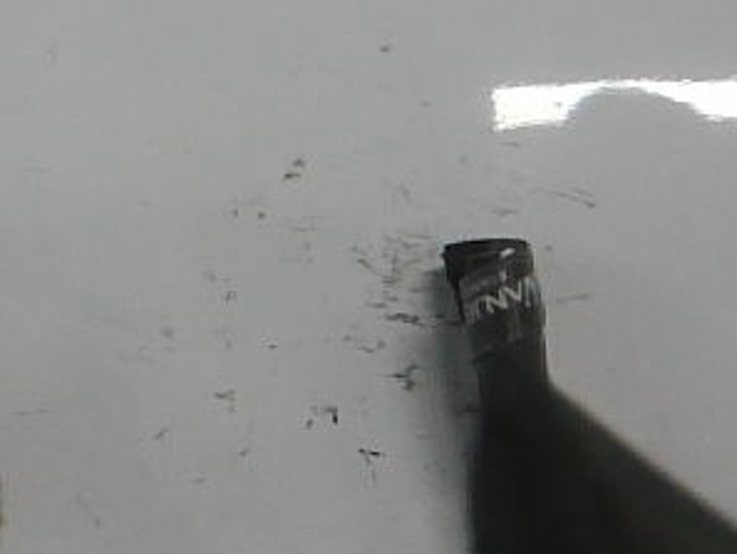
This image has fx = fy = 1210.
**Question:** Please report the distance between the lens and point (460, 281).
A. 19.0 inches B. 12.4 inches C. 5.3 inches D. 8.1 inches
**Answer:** B

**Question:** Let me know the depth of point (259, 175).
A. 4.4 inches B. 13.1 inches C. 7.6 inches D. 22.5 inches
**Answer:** B

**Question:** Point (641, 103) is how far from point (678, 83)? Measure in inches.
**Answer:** 0.4 inches

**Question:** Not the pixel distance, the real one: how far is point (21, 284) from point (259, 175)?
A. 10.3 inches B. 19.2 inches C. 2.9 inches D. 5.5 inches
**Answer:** C

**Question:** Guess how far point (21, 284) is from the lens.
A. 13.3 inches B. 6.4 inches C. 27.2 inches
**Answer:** A

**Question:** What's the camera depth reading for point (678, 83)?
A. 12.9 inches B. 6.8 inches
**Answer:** A

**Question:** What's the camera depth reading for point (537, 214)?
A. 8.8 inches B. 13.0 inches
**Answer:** B

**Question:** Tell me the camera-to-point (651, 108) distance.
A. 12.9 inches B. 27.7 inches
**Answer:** A

